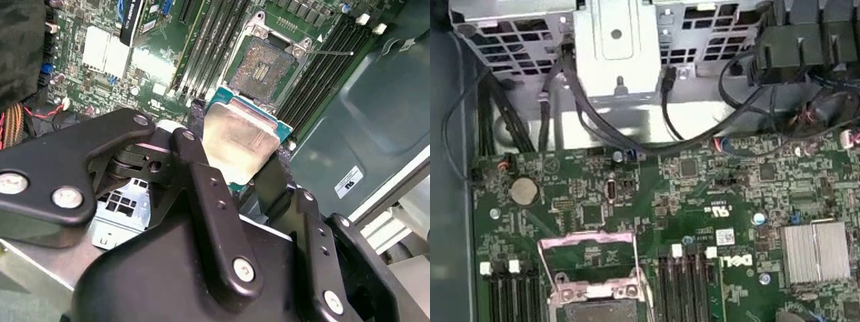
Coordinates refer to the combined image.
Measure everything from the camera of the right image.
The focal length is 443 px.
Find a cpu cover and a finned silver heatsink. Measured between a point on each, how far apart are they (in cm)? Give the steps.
Cpu cover: at (590, 239), depth ≈ 32.6 cm
Finned silver heatsink: at (816, 252), depth ≈ 31.4 cm
Gap in the image plane ≈ 16.2 cm
Depth gap = 32.6 - 31.4 = 1.2 cm
Distance = √(gap in the image plane² + depth gap²) = √(16.2² + 1.2²) = 16.2 cm
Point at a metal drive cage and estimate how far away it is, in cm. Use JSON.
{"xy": [618, 0], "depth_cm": 25.6}
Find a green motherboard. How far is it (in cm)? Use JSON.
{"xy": [729, 183], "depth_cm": 32.5}
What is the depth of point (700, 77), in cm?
35.1
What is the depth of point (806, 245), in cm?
31.6
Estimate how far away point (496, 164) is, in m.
0.330
